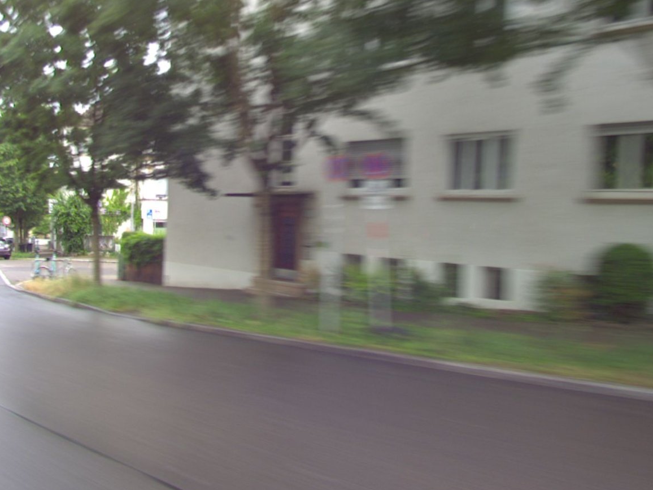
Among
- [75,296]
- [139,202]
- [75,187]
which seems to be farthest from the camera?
[139,202]

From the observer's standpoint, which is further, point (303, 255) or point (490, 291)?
point (303, 255)

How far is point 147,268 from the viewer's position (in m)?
19.3

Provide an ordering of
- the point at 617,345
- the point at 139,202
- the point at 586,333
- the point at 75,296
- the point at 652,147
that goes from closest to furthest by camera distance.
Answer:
the point at 617,345 < the point at 586,333 < the point at 75,296 < the point at 652,147 < the point at 139,202

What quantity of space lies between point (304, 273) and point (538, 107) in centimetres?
630

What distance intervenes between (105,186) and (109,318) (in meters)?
4.84

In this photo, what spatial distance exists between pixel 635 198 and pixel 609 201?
39 centimetres

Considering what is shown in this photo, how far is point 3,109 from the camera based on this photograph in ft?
47.9

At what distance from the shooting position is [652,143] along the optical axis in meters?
15.5

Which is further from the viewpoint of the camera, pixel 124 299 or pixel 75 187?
pixel 75 187

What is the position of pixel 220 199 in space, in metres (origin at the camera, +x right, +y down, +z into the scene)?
(-3.23, -1.33, 16.73)

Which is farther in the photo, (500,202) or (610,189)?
(500,202)

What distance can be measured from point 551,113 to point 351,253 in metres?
5.23

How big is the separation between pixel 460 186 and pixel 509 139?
1441 mm

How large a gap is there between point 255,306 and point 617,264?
6532 mm

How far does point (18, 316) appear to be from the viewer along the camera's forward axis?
10772 mm

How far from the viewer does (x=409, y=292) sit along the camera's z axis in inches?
495

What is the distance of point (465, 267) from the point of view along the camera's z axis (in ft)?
41.3

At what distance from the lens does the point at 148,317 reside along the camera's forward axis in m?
11.0

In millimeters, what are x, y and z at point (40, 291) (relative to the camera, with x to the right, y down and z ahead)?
(-8170, 1334, 15122)

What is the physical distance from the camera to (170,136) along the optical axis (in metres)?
11.0

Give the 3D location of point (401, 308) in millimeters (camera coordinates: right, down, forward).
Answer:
(1533, 1302, 12466)

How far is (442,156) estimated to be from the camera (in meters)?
12.8
